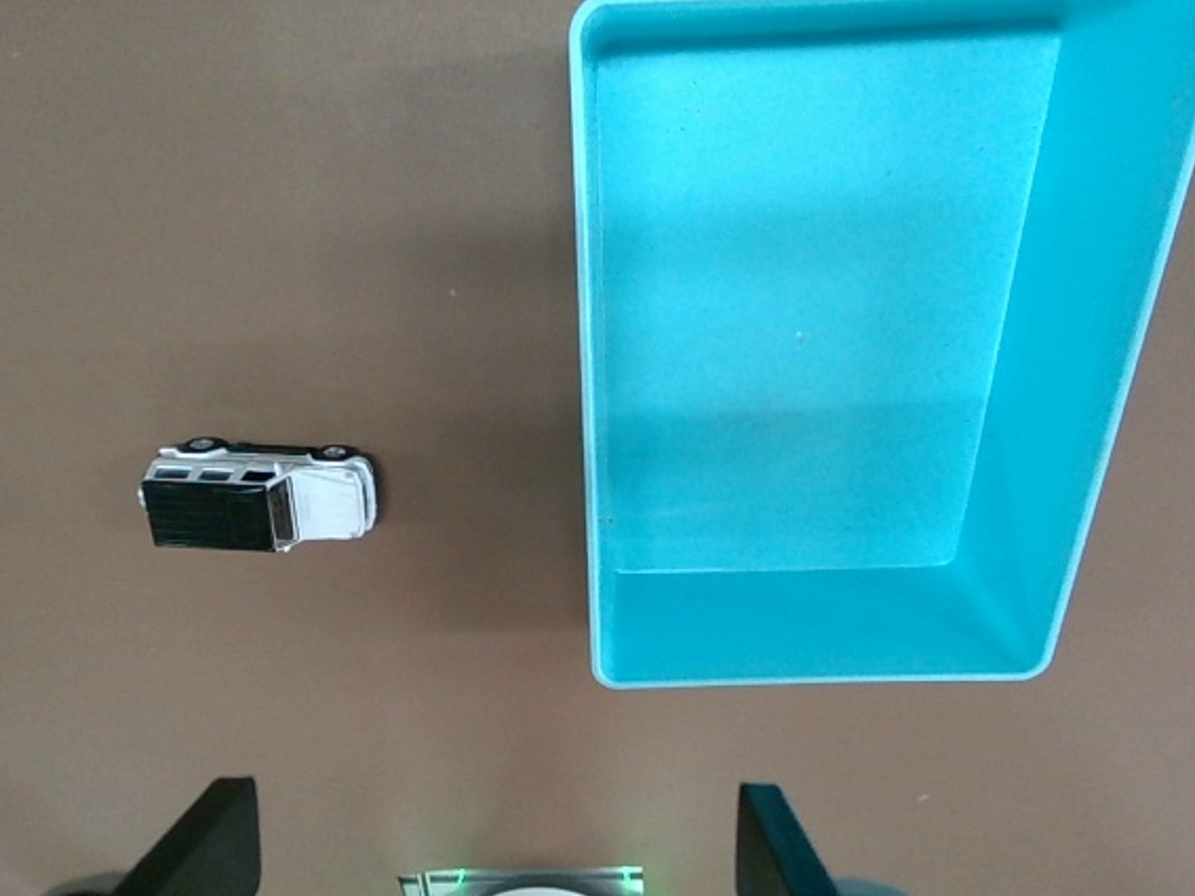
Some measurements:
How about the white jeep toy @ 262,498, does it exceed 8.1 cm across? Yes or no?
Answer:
no
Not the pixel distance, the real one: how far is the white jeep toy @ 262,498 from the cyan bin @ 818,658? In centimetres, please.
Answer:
31.5 cm
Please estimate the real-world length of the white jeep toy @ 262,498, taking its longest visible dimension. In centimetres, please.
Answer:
13.0 cm
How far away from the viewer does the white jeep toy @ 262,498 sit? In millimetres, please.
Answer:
446 mm
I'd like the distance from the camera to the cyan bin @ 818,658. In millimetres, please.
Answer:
439 mm
